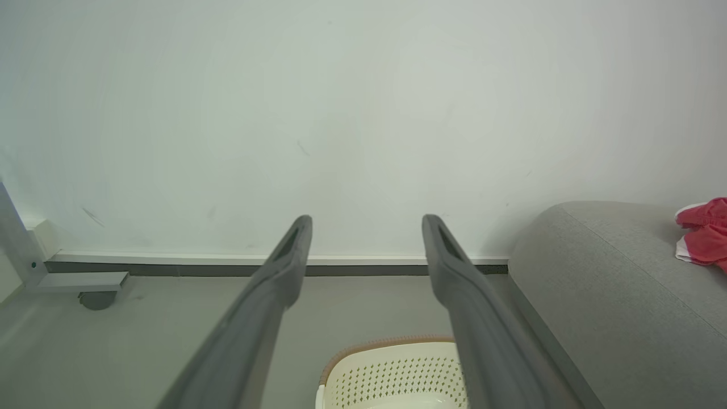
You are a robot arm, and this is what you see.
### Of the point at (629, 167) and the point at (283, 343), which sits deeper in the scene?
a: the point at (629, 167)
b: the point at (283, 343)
a

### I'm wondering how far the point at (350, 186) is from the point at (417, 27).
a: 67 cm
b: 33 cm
b

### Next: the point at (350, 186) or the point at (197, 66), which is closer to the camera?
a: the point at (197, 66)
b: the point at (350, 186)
a

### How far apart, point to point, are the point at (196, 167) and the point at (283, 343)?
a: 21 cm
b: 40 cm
b

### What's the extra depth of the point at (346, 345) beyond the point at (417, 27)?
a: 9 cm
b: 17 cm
a

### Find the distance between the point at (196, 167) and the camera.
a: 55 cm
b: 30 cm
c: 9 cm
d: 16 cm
a

